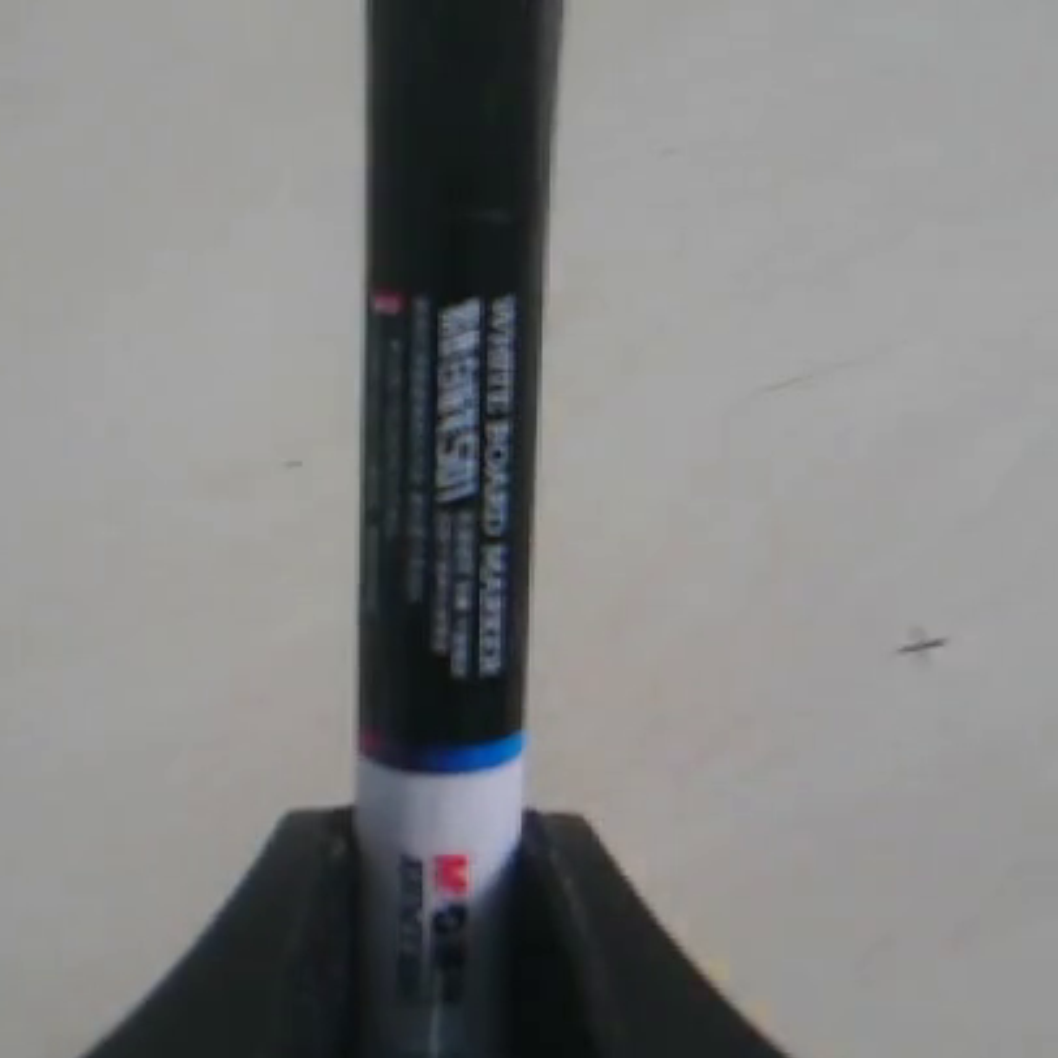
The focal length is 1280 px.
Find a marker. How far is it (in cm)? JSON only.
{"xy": [457, 66], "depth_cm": 8.9}
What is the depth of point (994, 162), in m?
0.274
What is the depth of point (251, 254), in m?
0.321
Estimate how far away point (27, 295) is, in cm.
33.7
